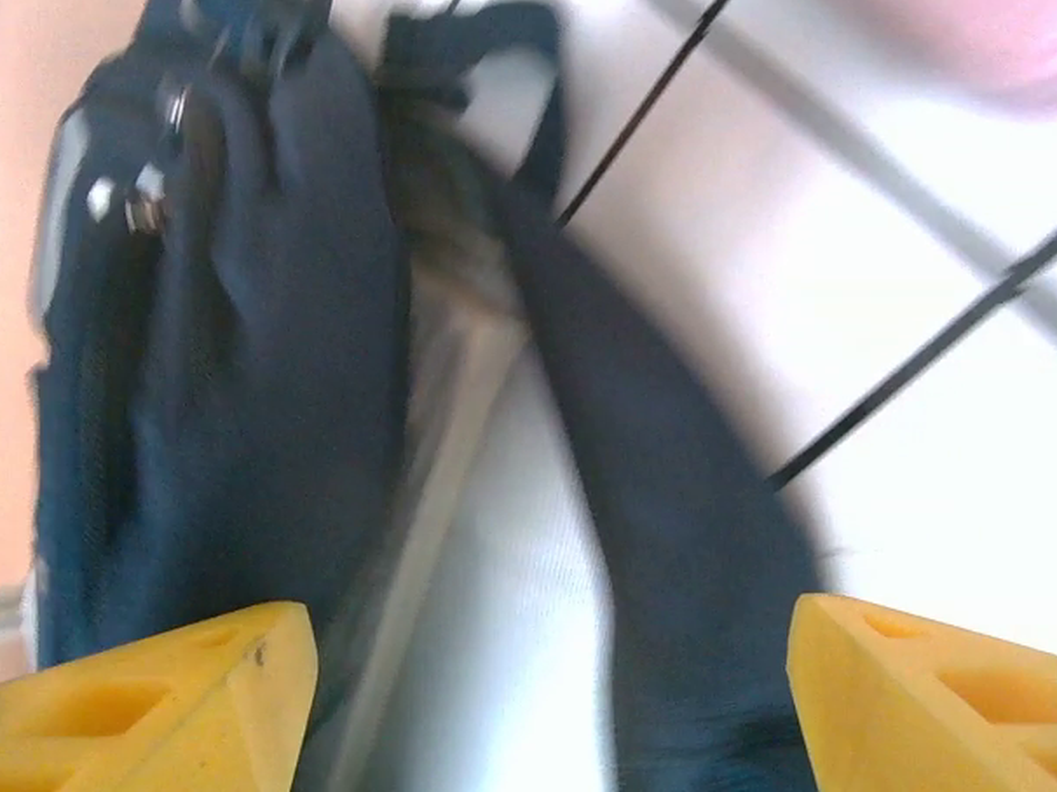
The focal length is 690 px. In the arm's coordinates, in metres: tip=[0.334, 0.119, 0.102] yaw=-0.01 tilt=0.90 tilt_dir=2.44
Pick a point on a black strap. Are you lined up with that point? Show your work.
Black strap: at (428, 51)
Spot straight below the gripper: (824, 543)
Offset right in the image ≈ -0.136 m
Offset up in the image ≈ 0.169 m
Image right, in the arm's axes = (cos(yaw), sin(yaw)) = (cos(-0.01), sin(-0.01)) = (1.000, -0.010)
Image up, in the arm's axes = (-sin(yaw), cos(yaw)) = (0.010, 1.000)
Move = offset right · image right + offset up · image up = -0.136 · (1.000, -0.010) + 0.169 · (0.010, 1.000) = (-0.134, 0.170) m
Goal = tip + move = (0.334, 0.119) + (-0.134, 0.170) = (0.200, 0.289) m
Distance to move = √((-0.134)² + 0.170²) = 0.216 m
Lined up (within 0.02 m)? 0.216 ≥ 0.02, so no
